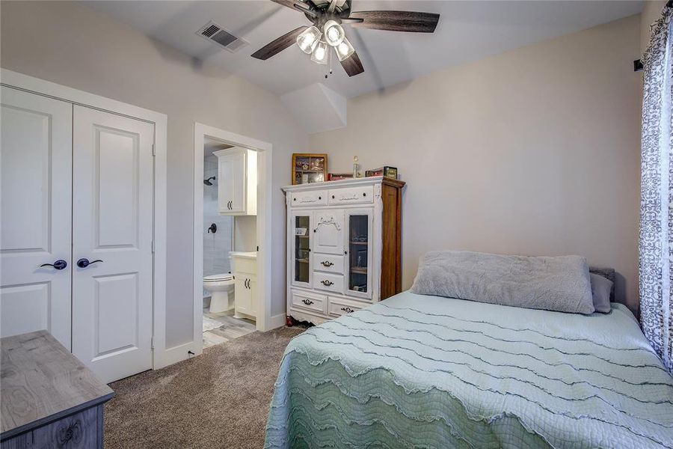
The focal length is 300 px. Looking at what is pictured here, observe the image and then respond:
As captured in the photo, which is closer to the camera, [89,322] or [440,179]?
[89,322]

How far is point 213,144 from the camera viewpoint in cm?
445

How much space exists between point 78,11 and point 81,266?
176 centimetres

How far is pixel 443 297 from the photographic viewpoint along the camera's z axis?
7.47 ft

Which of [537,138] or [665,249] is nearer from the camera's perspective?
[665,249]

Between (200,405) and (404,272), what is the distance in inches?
82.1

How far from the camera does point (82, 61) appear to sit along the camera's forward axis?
6.92ft

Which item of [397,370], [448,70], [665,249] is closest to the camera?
[397,370]

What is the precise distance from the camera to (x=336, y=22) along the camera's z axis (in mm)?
1754

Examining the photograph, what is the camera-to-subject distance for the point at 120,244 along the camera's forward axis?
2.29 m

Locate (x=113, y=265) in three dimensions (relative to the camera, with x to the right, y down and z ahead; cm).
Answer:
(-168, 31, 226)

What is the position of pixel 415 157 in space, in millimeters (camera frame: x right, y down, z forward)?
(809, -686, 3086)

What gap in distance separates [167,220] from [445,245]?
8.25ft

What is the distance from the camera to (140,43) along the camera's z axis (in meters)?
2.39

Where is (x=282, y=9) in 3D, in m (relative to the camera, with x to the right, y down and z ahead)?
(-0.38, -1.50, 2.10)

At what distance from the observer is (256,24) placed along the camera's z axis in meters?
2.28

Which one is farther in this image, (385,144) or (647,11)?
(385,144)

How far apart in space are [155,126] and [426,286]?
255cm

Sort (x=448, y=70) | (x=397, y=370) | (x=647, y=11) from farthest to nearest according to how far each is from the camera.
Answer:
(x=448, y=70)
(x=647, y=11)
(x=397, y=370)

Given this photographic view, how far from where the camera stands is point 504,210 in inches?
103

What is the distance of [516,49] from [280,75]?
2.17 meters

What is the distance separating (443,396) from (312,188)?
2567 millimetres

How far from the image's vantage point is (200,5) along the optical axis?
209cm
